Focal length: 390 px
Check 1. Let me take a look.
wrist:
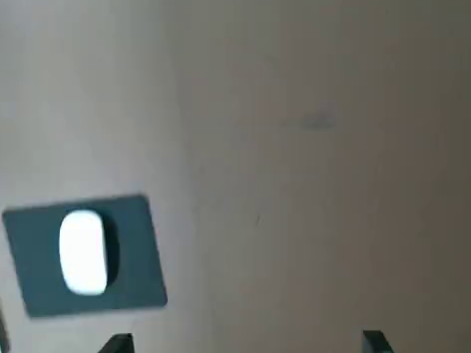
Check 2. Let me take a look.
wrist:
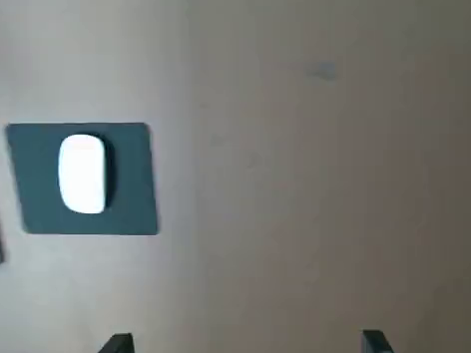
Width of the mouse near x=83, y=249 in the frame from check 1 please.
6.3 cm.
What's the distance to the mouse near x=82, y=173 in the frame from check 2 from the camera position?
53.1 cm.
